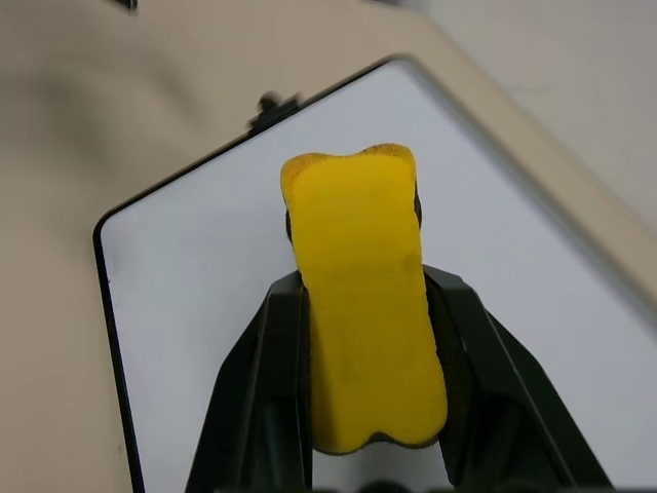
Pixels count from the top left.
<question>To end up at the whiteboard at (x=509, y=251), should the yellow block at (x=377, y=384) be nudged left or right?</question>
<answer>Right.</answer>
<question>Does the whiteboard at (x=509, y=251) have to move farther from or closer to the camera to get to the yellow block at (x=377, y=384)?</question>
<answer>Closer.</answer>
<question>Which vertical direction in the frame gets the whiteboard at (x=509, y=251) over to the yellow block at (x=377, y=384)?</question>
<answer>Down.</answer>
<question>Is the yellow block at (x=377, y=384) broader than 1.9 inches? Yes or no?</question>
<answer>No.</answer>
